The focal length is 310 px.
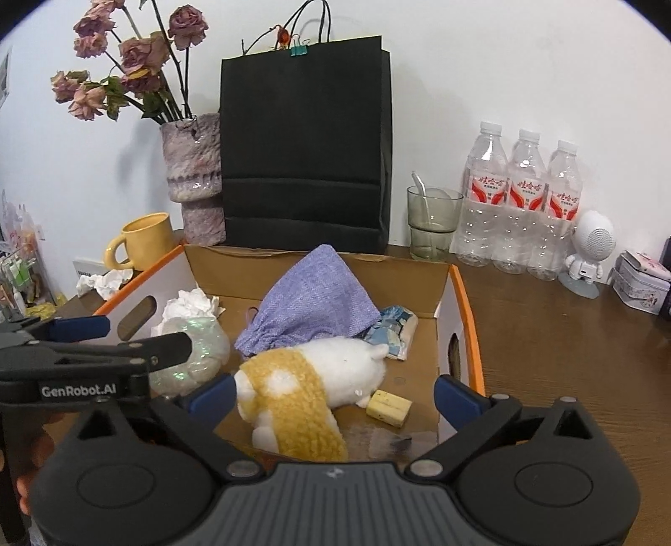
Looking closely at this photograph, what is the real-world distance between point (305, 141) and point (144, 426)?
400mm

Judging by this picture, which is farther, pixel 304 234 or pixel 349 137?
pixel 304 234

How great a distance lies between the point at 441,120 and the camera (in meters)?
0.404

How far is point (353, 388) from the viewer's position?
0.226 meters

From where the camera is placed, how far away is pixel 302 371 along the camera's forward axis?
20.7cm

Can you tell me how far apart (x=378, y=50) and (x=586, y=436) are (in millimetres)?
404

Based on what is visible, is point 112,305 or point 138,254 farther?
point 138,254

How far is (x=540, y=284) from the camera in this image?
0.421m

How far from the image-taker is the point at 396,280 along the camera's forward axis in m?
0.328

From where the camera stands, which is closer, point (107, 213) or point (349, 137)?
point (349, 137)

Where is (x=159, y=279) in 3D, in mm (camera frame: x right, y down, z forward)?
(-208, -26, 324)

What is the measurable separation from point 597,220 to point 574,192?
6.2cm

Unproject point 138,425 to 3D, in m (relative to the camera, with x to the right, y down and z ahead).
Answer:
(-0.057, 0.035, 0.072)

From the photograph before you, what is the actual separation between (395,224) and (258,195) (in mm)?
233

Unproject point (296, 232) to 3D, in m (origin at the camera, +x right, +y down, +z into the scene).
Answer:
(-0.060, -0.103, 0.455)

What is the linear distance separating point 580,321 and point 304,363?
0.380 m

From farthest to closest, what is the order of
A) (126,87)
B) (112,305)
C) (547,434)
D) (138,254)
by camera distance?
(138,254)
(126,87)
(112,305)
(547,434)

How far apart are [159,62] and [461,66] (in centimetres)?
45.0

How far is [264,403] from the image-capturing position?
0.627 feet

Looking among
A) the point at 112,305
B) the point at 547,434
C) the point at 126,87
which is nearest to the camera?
the point at 547,434

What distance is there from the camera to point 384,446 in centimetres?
21.5

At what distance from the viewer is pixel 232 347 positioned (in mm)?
308

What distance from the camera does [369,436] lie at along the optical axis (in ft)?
0.731
